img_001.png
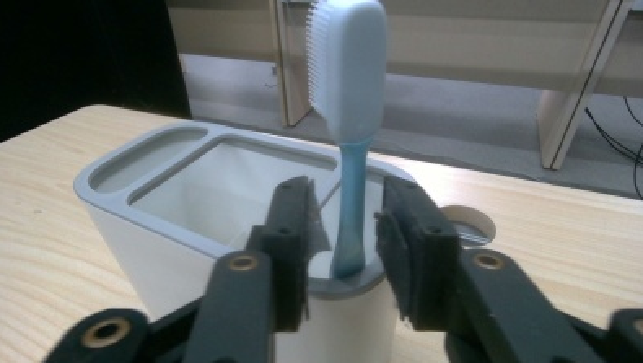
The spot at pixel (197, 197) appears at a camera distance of 7.7 inches.
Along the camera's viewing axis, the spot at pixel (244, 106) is 82.0 inches out.
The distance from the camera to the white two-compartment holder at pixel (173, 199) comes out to 6.9 inches.
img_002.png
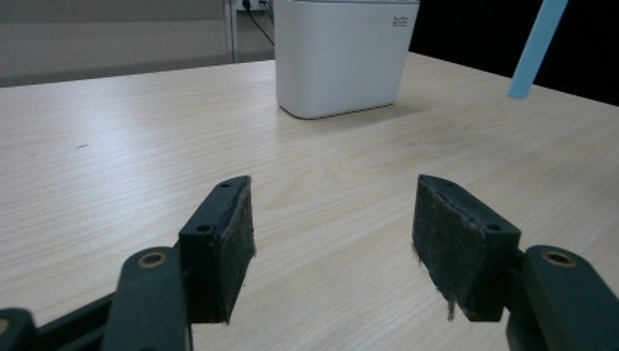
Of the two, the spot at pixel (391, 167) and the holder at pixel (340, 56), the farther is the holder at pixel (340, 56).
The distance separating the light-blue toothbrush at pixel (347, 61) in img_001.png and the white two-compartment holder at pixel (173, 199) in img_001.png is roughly 5.2 inches.
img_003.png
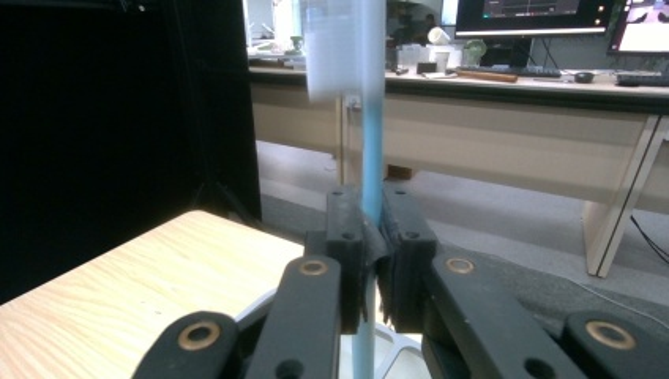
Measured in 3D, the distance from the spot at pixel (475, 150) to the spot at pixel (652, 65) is 33.6 inches.
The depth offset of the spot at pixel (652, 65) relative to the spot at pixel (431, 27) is -17.5 inches.
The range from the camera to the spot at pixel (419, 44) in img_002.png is 38.4 inches.
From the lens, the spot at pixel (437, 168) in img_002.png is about 10.4 inches away.
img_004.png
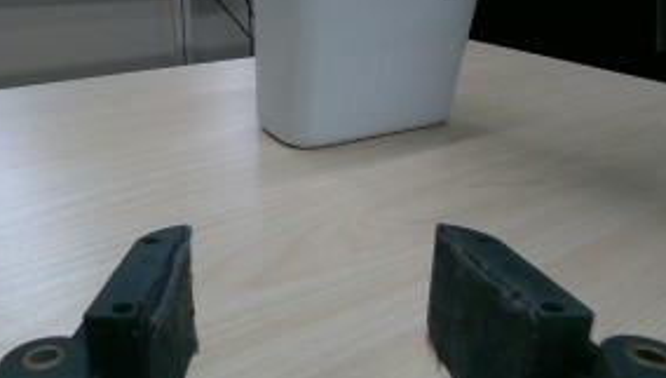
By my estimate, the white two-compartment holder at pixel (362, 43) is 12.6 inches from the camera.
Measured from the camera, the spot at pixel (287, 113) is 13.1 inches away.
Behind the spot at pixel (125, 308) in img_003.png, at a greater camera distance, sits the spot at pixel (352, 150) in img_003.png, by 52.1 inches.
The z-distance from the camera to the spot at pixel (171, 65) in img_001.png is 48.9 inches.
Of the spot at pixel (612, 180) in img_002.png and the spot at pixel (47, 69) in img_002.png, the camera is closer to the spot at pixel (612, 180) in img_002.png.
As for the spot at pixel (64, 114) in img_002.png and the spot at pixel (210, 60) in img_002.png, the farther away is the spot at pixel (210, 60) in img_002.png.
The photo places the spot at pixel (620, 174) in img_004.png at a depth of 13.5 inches.
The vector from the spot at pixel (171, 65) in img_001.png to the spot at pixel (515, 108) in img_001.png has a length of 68.5 inches.
